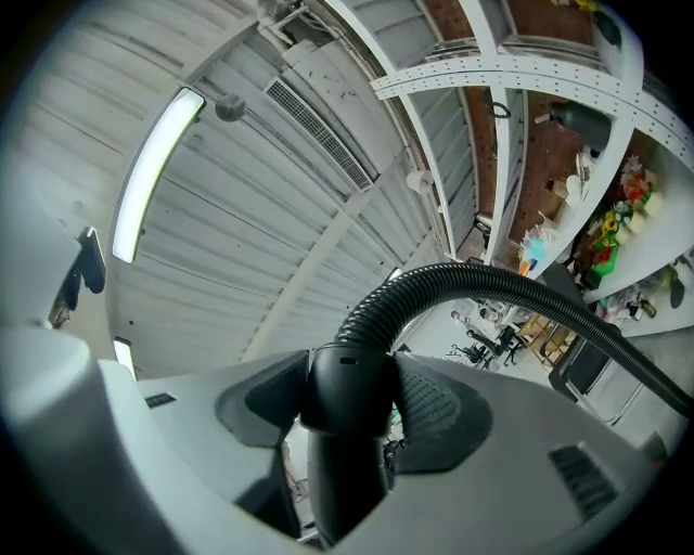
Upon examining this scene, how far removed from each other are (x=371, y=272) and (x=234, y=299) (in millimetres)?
2180

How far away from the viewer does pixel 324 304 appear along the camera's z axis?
271.6 centimetres

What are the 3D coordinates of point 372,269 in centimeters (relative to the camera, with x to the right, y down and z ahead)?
(41.2, -8.0, 290.9)

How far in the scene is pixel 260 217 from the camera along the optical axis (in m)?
1.474

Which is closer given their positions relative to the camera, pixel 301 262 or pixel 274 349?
pixel 301 262

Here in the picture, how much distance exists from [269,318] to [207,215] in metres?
1.484

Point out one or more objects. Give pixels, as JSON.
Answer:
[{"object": "vacuum hose", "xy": [466, 281]}]

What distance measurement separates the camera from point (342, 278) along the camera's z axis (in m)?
2.604

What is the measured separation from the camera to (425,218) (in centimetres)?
302.4

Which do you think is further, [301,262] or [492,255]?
[301,262]

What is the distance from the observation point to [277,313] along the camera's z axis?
6.720 feet

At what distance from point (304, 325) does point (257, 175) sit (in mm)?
2337

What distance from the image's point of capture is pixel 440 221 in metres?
2.784

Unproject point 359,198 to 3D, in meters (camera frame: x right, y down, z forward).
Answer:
(0.118, -0.882, 1.827)

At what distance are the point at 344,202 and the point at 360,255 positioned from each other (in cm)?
90.2

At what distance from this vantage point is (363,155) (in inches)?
56.39

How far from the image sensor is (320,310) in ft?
9.000

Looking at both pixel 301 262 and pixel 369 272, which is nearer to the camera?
pixel 301 262
